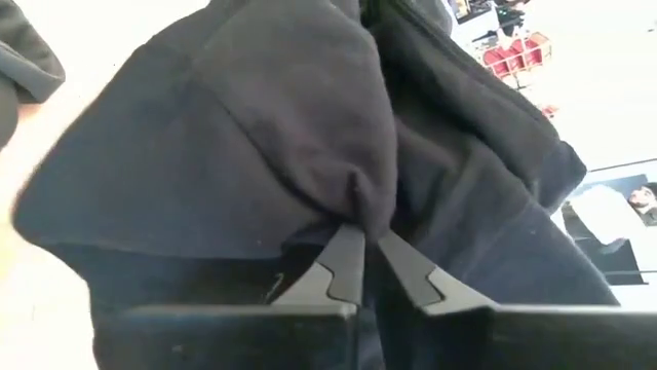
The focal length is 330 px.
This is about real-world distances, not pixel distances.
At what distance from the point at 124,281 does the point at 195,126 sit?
61 mm

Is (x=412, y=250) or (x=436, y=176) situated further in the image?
(x=436, y=176)

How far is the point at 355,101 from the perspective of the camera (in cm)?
10.9

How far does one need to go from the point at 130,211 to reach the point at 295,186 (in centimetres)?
5.4

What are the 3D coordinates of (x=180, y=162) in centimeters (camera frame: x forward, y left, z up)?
(10.9, 4.9, 0.8)

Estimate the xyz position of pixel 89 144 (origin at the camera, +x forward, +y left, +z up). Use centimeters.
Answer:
(10.7, 7.8, 1.4)

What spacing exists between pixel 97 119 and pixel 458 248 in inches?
5.11

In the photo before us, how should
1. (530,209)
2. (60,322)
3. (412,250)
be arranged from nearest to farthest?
(412,250) → (530,209) → (60,322)

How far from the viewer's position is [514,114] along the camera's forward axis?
125 millimetres

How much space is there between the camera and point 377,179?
0.105 m

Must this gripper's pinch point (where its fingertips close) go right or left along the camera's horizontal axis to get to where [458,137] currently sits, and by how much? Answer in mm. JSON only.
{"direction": "right", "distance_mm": 38}

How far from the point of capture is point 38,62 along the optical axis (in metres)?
0.200

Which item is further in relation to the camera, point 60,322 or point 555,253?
point 60,322

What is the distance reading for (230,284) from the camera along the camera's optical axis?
4.62 inches

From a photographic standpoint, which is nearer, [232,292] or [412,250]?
[412,250]

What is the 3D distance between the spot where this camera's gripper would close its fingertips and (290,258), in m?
0.025

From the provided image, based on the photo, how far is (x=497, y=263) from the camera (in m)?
0.121

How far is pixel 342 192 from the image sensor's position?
10.5 cm

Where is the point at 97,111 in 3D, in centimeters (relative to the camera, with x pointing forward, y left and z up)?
(10.9, 7.7, 2.5)

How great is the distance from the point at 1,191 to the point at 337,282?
0.243 metres

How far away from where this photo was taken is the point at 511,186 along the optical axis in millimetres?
115

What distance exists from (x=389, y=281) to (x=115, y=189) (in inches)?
3.61

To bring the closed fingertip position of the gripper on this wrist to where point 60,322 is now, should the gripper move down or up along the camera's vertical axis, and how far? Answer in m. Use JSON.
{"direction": "down", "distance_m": 0.068}

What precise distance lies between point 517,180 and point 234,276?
0.106 metres

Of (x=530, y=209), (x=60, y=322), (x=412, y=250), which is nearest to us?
(x=412, y=250)

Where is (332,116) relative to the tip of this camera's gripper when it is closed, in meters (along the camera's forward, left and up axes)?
(0.001, 0.009, 0.041)

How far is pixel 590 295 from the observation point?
0.400ft
